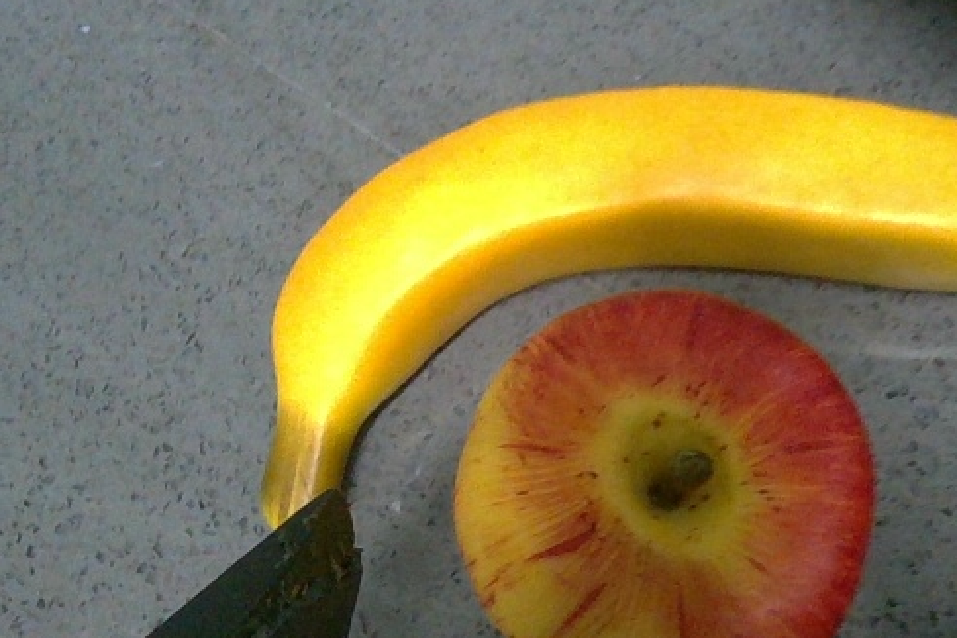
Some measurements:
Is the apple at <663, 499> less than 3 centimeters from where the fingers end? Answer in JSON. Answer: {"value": true}
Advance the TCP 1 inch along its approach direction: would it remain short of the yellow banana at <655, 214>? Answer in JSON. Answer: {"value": true}
